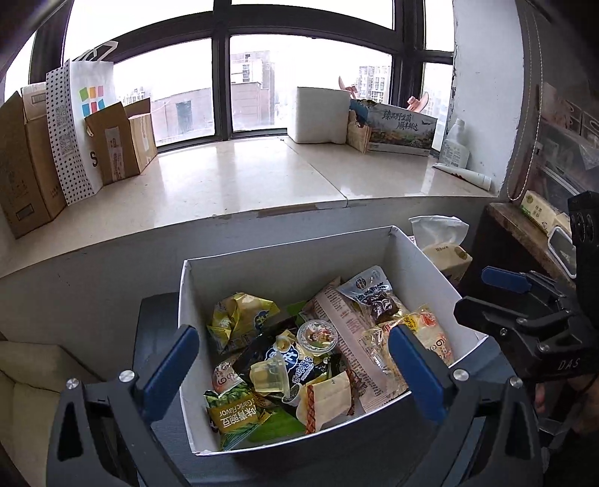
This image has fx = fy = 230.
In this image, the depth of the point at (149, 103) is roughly 20.2 inches.
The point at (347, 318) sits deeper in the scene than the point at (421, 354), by 7.4 inches.
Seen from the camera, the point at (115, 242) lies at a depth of 10.5 inches.
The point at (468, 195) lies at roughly 17.0 inches from the camera.
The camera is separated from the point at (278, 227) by 13.5 inches.
